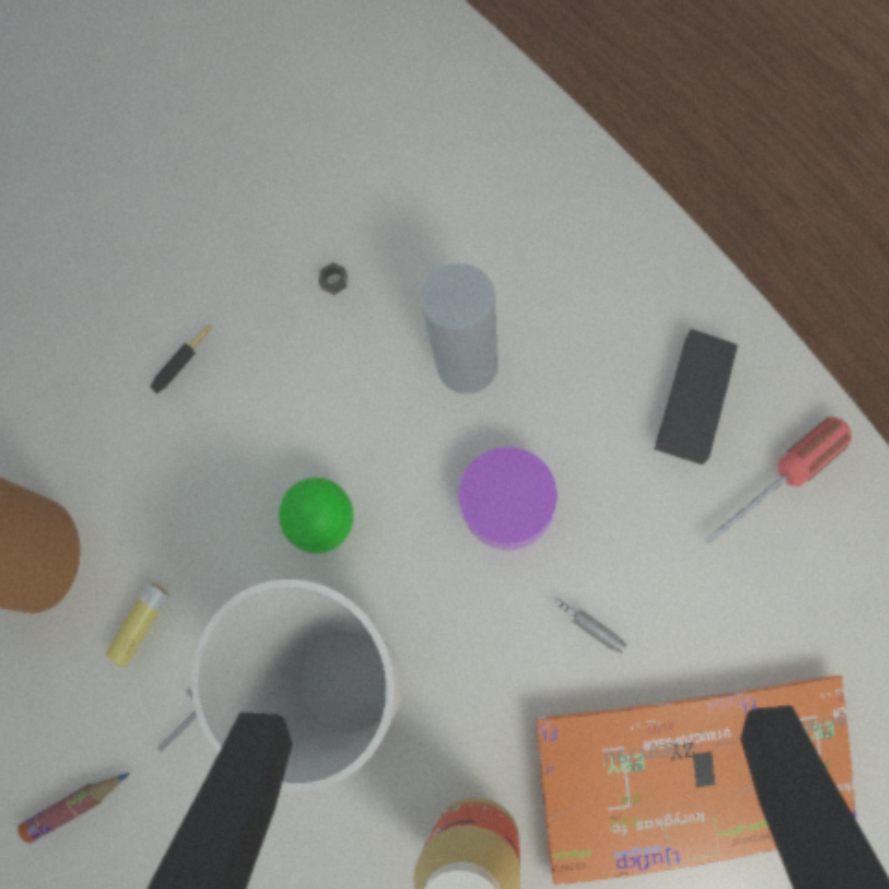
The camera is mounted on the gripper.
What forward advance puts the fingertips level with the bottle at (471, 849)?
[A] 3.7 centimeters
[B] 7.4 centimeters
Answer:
B
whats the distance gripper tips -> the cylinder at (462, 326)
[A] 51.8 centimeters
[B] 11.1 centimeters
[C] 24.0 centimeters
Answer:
C
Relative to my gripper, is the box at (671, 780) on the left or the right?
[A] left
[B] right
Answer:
B
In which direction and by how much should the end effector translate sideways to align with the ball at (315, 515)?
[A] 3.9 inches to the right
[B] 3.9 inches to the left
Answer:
B
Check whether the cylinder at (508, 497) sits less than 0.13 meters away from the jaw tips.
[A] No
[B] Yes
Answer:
A
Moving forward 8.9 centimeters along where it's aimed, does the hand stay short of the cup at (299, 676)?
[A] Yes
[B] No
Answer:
A
